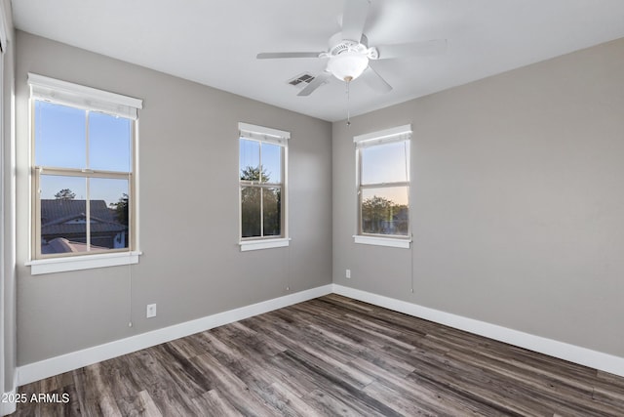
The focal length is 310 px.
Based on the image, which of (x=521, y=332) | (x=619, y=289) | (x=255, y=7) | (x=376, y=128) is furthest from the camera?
(x=376, y=128)

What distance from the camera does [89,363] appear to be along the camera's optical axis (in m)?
2.62

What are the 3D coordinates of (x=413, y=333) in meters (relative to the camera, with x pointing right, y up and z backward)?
(1.10, -1.34, -3.30)

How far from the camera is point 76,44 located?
8.39 feet

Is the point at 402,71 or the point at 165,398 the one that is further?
the point at 402,71

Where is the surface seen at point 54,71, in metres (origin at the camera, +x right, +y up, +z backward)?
(-2.11, 1.11, -2.50)

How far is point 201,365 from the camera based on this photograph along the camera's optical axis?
263 cm

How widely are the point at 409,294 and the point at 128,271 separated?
124 inches

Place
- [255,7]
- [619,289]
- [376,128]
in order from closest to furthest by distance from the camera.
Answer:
1. [255,7]
2. [619,289]
3. [376,128]

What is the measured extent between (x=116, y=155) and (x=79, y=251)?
2.96 ft

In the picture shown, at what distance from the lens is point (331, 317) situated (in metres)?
3.78

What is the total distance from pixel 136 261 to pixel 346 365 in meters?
2.15

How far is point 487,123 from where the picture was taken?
322 centimetres

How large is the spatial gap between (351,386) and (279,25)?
110 inches

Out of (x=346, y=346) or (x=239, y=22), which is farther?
(x=346, y=346)

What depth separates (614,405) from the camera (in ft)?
6.91

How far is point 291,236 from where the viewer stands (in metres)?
4.28

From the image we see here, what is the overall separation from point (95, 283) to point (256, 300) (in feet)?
5.77

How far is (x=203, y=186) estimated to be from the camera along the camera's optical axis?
3.38 metres

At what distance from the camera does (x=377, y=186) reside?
4289 mm

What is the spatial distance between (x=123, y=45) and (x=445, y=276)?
12.9 ft

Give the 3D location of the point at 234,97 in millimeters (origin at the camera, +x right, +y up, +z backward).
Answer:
(-922, 1322, -3646)

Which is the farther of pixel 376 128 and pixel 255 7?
pixel 376 128
